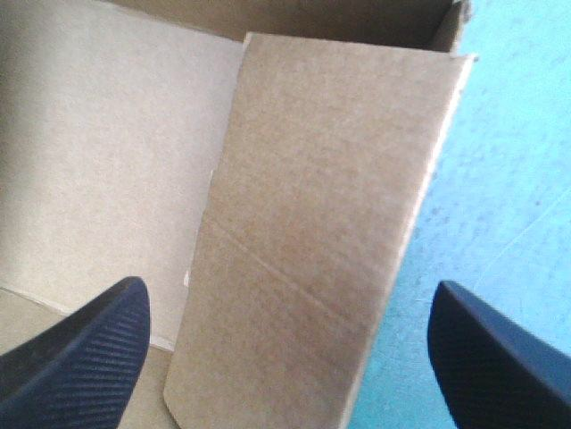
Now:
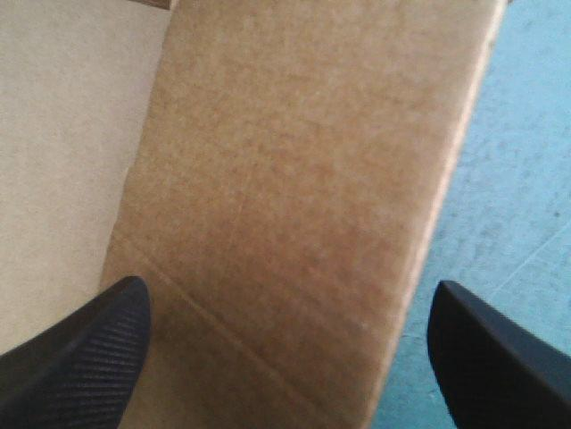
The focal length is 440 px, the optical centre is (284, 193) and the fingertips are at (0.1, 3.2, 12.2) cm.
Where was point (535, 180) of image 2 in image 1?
[520, 176]
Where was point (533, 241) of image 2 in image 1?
[519, 225]
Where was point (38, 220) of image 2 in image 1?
[129, 210]
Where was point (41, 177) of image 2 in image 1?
[131, 176]
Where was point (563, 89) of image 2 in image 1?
[541, 105]
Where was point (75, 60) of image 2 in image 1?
[155, 82]
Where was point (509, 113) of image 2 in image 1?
[500, 123]
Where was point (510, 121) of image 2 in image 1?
[501, 129]
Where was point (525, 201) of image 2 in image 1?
[512, 193]
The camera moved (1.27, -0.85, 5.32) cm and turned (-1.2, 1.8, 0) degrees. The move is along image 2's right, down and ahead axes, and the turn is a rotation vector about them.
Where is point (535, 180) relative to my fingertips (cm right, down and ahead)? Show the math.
Same point in image 1: (520, 176)
Lens distortion: small
With the camera's turn undone = (520, 176) rotated by (1.2, -1.8, 0) degrees = (503, 167)
Disparity in x = 503 - 535 = -32 px
Pixels from centre = 503 - 284 = 219 px
Depth = (focal length * move right - pixels from centre * move ahead) / disparity = (440 * 1.27 - 219 * 5.32) / (-32) = (558.8 - 1165.08) / (-32) = -606.28 / (-32) = 18.9 cm
Right of the camera = (x - centre x) * depth / focal length = (535 - 284) * 18.9 / 440 = 10.8 cm
Down from the camera = (y - centre y) * depth / focal length = (180 - 193) * 18.9 / 440 = -0.6 cm
From the fingertips = (right, down, depth) - fingertips = (10.8, -0.6, 18.9) - (0.1, 3.2, 12.2) = (10.7, -3.8, 6.7) cm
Would the fingertips close on that exact spot? no
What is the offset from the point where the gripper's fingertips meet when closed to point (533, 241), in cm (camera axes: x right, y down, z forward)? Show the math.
Same point in image 1: (519, 225)
Lens distortion: small
With the camera's turn undone = (519, 225) rotated by (1.2, -1.8, 0) degrees = (501, 215)
Disparity in x = 501 - 533 = -32 px
Pixels from centre = 501 - 284 = 217 px
Depth = (focal length * move right - pixels from centre * move ahead) / disparity = (440 * 1.27 - 217 * 5.32) / (-32) = (558.8 - 1154.44) / (-32) = -595.64 / (-32) = 18.6 cm
Right of the camera = (x - centre x) * depth / focal length = (533 - 284) * 18.6 / 440 = 10.5 cm
Down from the camera = (y - centre y) * depth / focal length = (241 - 193) * 18.6 / 440 = 2.0 cm
From the fingertips = (right, down, depth) - fingertips = (10.5, 2.0, 18.6) - (0.1, 3.2, 12.2) = (10.4, -1.2, 6.4) cm
Would the fingertips close on that exact spot? no
